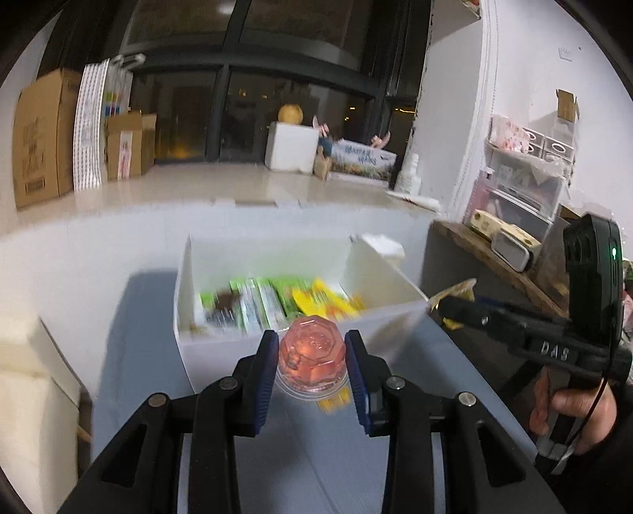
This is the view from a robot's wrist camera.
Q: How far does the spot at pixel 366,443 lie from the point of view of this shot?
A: 0.226 meters.
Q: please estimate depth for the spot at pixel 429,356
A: 0.361 meters.
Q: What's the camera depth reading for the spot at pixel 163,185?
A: 0.514 meters.
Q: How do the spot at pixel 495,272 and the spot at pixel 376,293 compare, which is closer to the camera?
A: The spot at pixel 376,293.
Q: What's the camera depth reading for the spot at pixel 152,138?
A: 0.637 meters.
